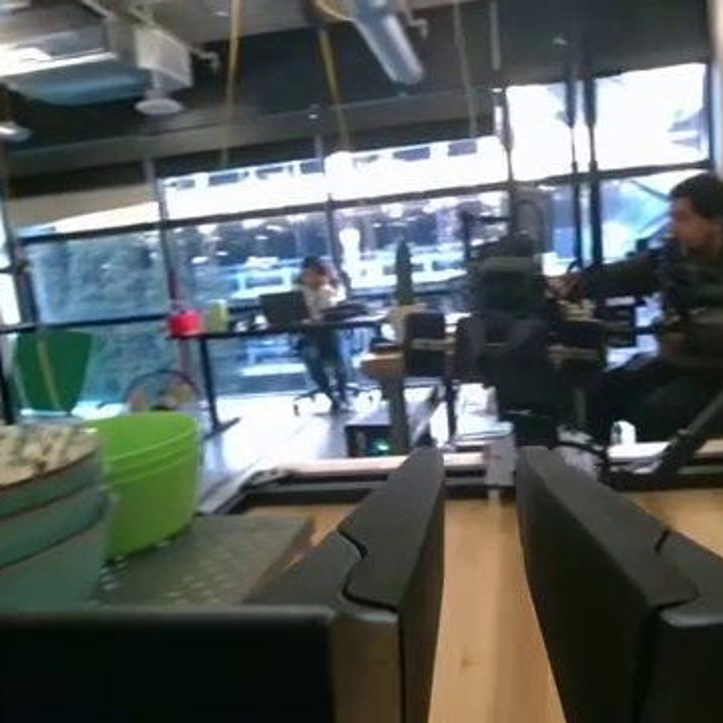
the plain green bowl at (153, 495) lateral position vs fingertips:
left: 16 centimeters
gripper-frame vertical shift to the plain green bowl at (153, 495):
down: 13 centimeters
depth to the plain green bowl at (153, 495):
35 centimeters
